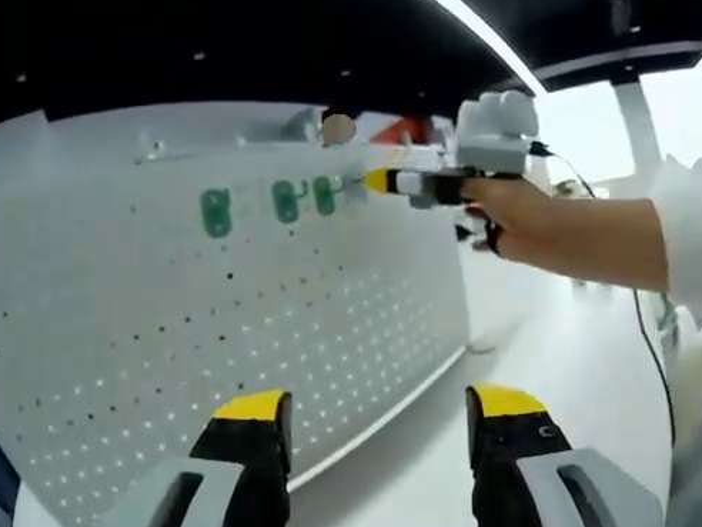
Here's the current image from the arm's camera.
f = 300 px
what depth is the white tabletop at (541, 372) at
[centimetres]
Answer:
38 cm.
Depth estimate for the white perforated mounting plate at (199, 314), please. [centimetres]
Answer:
25 cm.
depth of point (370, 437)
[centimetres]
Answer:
36 cm.
